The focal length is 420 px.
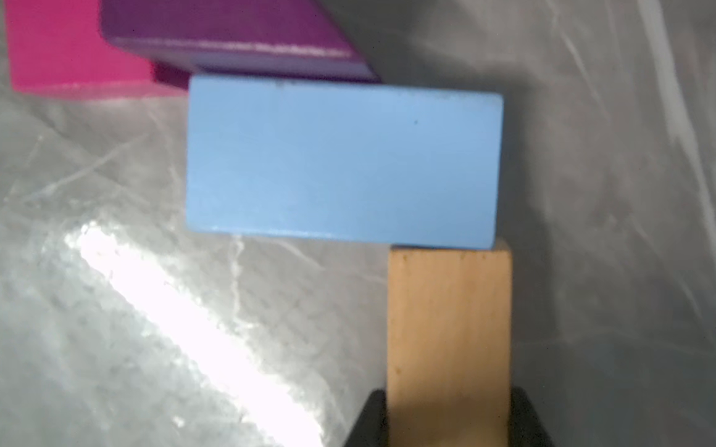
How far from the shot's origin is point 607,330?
0.086m

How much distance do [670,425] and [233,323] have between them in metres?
0.099

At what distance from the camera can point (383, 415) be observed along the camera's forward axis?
0.088 metres

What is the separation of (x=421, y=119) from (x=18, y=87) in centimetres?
7.2

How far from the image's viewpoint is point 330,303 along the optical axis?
95 millimetres

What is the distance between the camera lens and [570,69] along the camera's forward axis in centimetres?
7.9

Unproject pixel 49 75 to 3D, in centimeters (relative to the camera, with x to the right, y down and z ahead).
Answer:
(-5.3, -2.5, 8.1)

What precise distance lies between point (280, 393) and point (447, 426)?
0.039 meters

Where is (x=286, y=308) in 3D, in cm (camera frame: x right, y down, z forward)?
(-1.5, 1.7, 9.6)

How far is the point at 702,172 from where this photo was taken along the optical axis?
78mm

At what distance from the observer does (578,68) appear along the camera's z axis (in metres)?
0.079

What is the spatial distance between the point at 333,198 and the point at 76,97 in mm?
58

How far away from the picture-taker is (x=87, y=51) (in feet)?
0.259

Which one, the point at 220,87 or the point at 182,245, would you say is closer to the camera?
the point at 220,87

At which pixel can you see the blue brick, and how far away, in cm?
(342,159), 7.4 cm

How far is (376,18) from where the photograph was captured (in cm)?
8.4

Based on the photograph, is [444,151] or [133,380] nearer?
[444,151]
